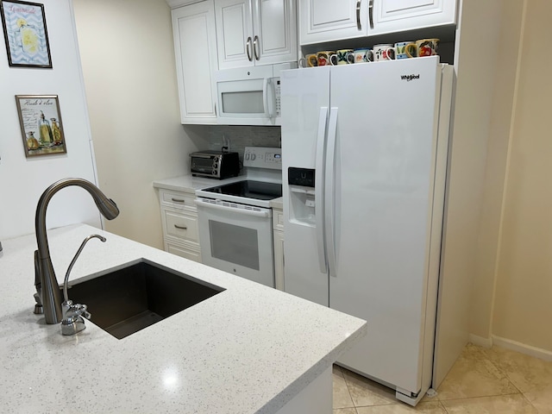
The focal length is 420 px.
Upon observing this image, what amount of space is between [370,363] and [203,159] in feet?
6.58

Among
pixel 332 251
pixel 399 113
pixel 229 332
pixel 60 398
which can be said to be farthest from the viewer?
pixel 332 251

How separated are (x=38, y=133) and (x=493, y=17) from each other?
2351mm

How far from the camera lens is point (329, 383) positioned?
3.85 ft

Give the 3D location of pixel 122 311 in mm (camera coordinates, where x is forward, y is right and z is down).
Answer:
(1694, -628, 427)

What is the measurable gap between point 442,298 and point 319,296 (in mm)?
644

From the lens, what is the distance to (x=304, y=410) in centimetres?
109

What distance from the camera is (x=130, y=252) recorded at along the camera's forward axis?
1.79 metres

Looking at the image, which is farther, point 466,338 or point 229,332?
point 466,338

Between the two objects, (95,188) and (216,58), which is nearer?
(95,188)

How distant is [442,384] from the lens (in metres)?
2.28

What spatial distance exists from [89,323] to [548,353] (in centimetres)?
252

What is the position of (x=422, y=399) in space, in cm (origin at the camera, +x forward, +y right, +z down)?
(217, 76, 101)

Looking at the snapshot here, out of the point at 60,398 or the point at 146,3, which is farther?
the point at 146,3

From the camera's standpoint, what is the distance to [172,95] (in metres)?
3.36

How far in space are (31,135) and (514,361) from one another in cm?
292

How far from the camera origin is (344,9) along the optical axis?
2.07 m

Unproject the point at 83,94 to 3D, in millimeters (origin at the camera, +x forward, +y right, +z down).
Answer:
(2189, -1016, -593)

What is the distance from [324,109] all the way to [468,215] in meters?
1.00

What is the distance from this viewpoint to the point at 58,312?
4.00ft

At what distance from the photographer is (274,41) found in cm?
264

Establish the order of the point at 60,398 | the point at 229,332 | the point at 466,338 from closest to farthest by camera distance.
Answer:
the point at 60,398
the point at 229,332
the point at 466,338

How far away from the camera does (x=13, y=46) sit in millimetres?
1903
